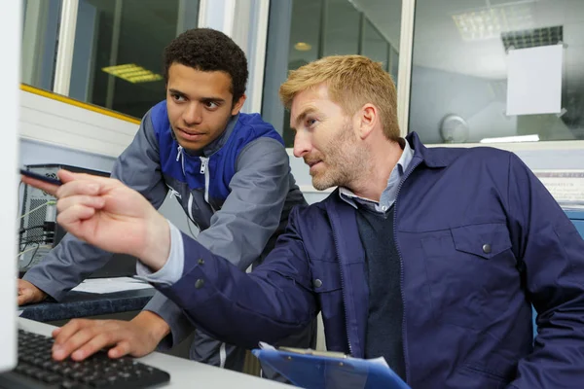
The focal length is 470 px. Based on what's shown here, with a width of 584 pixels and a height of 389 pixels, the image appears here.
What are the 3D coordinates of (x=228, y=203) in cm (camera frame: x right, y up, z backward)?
(-14, -2, -104)

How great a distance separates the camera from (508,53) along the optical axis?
200cm

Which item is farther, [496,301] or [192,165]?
[192,165]

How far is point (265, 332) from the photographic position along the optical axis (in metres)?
0.88

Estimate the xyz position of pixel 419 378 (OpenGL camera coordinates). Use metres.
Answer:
(0.24, -0.35, -0.89)

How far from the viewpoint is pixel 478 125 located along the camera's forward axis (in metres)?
2.02

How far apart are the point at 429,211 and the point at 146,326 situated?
0.61 m

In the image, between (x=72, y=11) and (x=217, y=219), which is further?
(x=72, y=11)

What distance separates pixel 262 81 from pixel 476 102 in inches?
43.6

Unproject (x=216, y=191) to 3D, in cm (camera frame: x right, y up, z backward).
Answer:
(-21, 1, -130)

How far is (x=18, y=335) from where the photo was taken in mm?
606

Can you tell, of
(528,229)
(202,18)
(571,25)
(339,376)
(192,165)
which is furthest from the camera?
(202,18)

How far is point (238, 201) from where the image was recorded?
104cm

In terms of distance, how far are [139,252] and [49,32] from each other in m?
1.63

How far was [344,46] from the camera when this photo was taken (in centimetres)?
254

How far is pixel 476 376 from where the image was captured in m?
0.89

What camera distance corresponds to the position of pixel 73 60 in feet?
6.34

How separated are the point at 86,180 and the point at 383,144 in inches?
31.5

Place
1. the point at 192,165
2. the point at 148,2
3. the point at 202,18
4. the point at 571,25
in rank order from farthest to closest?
the point at 148,2
the point at 202,18
the point at 571,25
the point at 192,165

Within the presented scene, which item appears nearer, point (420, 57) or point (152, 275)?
point (152, 275)

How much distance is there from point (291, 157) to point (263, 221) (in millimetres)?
1246

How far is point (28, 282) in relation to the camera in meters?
1.06

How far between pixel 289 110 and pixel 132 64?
4231mm
